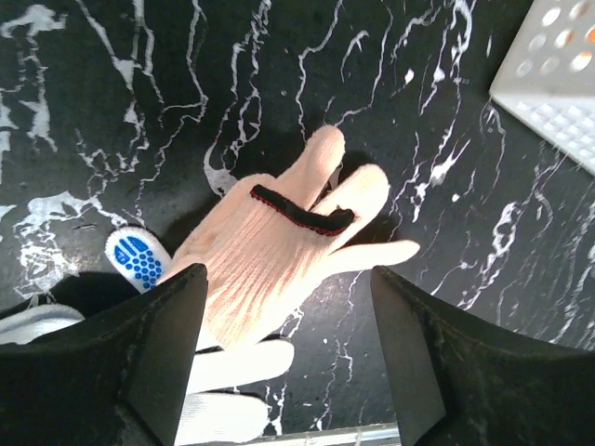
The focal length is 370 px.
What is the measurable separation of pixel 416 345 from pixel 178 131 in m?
0.142

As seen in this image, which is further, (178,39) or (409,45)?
(409,45)

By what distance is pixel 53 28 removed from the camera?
14.7 centimetres

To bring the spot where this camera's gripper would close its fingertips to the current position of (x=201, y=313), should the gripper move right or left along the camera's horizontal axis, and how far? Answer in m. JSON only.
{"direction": "left", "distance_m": 0.032}

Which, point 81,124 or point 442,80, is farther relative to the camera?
point 442,80

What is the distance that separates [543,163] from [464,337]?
0.258 m

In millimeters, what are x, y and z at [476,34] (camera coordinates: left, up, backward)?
(-111, 115, -215)

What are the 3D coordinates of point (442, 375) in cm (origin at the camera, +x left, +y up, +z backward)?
(-3.2, -3.2, -7.6)

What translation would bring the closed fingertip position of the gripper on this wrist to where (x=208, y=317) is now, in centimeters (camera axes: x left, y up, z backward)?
(3.7, -2.3, -1.7)

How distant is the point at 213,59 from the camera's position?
171mm

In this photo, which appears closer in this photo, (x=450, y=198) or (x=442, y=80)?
(x=442, y=80)

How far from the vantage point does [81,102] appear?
0.158 meters

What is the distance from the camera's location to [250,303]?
164 mm

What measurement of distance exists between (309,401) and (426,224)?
0.153m

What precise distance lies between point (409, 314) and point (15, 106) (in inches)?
6.80

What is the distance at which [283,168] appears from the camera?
20.0cm

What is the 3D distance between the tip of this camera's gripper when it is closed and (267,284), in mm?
17

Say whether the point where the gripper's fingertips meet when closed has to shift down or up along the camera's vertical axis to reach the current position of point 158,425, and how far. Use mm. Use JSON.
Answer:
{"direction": "down", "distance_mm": 33}

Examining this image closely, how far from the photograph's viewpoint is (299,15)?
17.8 cm

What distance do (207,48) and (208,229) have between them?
0.281 feet

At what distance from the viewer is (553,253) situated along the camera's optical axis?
1.014 ft

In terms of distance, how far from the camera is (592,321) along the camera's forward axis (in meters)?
0.368

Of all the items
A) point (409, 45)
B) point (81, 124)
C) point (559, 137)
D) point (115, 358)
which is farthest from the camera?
point (559, 137)

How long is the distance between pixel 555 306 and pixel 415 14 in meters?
0.295

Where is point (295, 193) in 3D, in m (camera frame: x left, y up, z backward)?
(-0.002, 0.017, -0.188)

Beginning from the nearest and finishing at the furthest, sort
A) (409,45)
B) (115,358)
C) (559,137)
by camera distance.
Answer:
1. (115,358)
2. (409,45)
3. (559,137)

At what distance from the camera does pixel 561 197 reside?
28.9 cm
